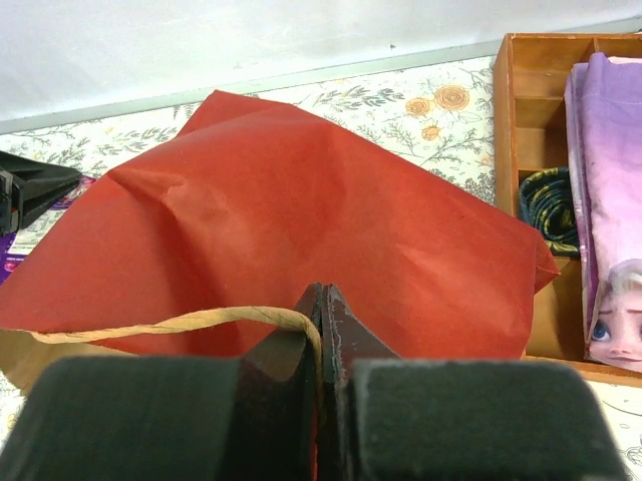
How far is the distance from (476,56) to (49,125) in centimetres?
56.0

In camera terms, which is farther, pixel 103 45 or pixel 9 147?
pixel 9 147

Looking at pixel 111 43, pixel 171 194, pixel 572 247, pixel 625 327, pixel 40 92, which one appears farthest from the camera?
pixel 40 92

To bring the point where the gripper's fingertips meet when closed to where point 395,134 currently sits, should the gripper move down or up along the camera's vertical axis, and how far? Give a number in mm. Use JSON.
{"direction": "up", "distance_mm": 143}

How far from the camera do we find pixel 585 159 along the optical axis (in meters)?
0.32

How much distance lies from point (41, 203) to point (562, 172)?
513 mm

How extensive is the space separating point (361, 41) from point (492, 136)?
200 mm

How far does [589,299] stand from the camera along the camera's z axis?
0.29 metres

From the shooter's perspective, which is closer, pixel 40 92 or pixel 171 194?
pixel 171 194

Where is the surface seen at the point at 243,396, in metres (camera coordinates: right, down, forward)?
(-0.007, 0.013, 0.033)

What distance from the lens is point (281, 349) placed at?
0.09 metres

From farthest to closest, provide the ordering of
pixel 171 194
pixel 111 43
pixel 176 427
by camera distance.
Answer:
pixel 111 43 → pixel 171 194 → pixel 176 427

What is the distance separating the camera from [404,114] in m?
0.45

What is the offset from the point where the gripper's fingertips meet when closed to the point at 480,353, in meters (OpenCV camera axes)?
(0.073, 0.031, 0.031)

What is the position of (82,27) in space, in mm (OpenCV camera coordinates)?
(-265, -239, 426)

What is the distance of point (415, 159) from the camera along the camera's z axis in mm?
426

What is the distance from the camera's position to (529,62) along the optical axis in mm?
437

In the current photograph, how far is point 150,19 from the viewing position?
1.401 feet

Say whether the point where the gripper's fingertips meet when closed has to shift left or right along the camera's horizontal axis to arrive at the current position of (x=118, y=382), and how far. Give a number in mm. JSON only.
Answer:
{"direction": "left", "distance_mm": 17}

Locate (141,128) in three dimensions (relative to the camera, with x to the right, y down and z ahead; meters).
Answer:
(-0.229, -0.146, 0.490)

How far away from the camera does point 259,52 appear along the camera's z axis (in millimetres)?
483

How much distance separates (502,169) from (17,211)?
0.48 meters

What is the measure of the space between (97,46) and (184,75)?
9.8cm

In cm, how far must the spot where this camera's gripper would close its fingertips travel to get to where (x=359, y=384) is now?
11.6

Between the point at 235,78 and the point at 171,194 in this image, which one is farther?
the point at 235,78

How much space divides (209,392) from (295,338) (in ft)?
0.20

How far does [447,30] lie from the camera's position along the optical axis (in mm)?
482
